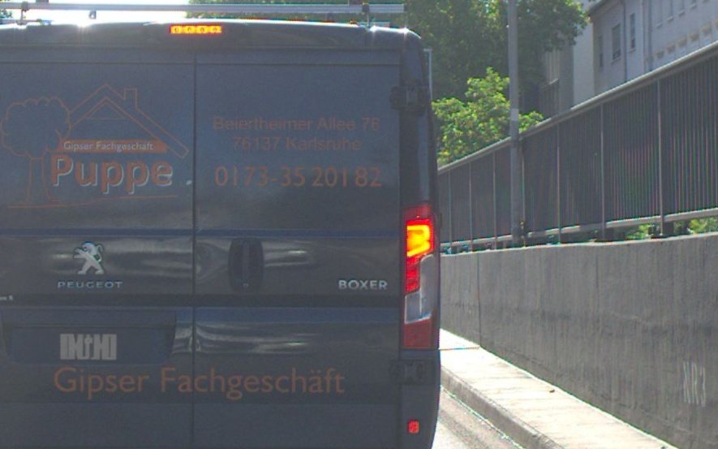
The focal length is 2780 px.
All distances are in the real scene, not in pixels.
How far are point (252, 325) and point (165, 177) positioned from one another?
0.68 m

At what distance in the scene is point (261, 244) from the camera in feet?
35.9

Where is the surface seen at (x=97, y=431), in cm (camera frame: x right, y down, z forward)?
(-104, 81, 1099)

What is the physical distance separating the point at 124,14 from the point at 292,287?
4.36ft

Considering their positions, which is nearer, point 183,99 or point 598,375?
point 183,99

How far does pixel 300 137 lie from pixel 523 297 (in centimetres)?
1179

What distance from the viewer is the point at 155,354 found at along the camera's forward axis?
1094 cm

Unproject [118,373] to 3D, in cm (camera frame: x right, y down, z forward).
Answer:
(-95, 59, 1096)

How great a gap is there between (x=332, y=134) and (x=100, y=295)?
1119mm

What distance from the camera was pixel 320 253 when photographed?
11030mm

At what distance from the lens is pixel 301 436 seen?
11.0 m

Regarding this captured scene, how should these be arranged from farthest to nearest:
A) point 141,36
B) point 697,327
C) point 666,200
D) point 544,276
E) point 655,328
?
point 544,276
point 666,200
point 655,328
point 697,327
point 141,36

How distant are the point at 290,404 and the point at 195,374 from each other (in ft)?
1.30

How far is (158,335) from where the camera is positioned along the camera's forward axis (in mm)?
11002

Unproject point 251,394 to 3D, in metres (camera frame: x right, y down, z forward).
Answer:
(-0.43, 0.67, 11.02)

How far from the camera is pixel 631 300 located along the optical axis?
54.1 ft

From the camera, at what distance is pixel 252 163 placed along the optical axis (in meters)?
11.0

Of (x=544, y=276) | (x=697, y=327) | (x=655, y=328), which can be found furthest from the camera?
(x=544, y=276)

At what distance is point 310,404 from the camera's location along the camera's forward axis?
36.2 feet

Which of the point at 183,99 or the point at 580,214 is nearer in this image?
the point at 183,99

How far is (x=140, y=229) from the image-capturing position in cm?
1097

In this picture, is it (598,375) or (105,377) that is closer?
(105,377)

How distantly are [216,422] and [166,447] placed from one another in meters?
0.22
